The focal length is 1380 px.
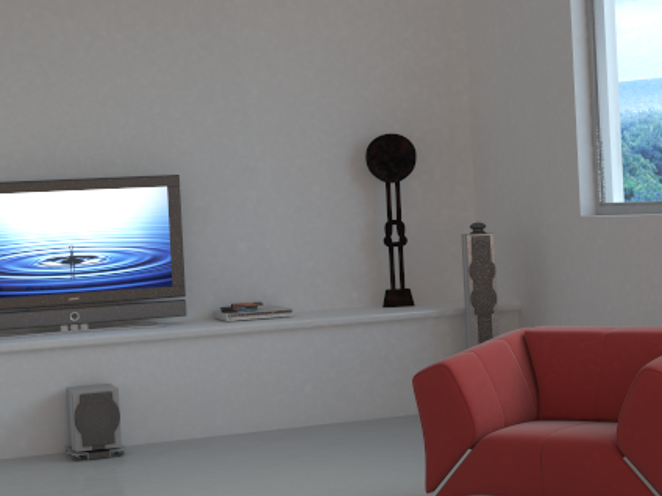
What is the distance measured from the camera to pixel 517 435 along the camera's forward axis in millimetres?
5478

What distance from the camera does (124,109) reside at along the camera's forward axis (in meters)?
8.67

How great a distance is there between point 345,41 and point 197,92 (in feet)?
3.49

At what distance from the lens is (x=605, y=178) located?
796cm

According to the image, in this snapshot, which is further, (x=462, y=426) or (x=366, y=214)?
(x=366, y=214)

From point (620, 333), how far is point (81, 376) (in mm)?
3401

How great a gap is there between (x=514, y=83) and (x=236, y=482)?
3318 mm

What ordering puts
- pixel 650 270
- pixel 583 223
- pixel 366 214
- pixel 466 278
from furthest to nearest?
pixel 366 214, pixel 466 278, pixel 583 223, pixel 650 270

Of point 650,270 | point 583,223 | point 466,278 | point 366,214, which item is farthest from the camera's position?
point 366,214

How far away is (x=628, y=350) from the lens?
19.3 feet

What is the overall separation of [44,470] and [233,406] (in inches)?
50.5

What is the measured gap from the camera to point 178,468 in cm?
730

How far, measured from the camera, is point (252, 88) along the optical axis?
8918mm

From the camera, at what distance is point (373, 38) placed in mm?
9179

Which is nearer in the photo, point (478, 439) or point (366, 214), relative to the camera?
point (478, 439)

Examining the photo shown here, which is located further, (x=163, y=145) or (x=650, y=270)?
(x=163, y=145)

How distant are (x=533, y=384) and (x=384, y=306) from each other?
2.98m

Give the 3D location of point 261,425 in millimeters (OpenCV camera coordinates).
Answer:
(-414, 1062, 8353)

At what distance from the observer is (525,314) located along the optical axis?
8770 millimetres

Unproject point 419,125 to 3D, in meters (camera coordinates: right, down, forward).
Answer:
(0.60, -0.83, 9.29)

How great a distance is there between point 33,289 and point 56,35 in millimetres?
1574

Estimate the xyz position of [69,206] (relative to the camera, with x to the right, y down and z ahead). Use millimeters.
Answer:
(-1560, -249, 8336)

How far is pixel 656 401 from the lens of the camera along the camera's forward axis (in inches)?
202
